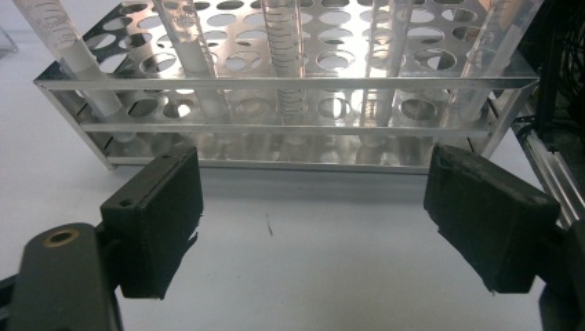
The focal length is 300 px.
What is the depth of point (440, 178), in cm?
9.1
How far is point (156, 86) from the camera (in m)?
0.151
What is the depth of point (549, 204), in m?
0.065
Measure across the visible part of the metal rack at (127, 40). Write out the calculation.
Actual span ≈ 24.3 cm
Edges: (39, 86), (534, 86)
Span in pixels = 534 - 39 = 495 px
